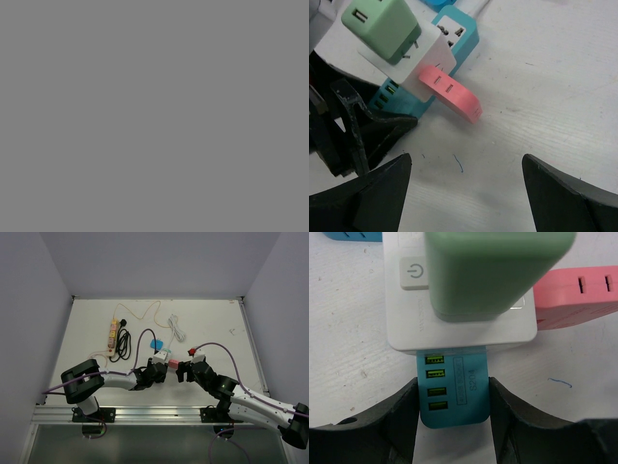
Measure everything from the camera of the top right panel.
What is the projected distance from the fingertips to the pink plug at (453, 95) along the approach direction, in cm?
approximately 5.0 centimetres
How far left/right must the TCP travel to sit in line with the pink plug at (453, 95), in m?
0.011 metres to the left
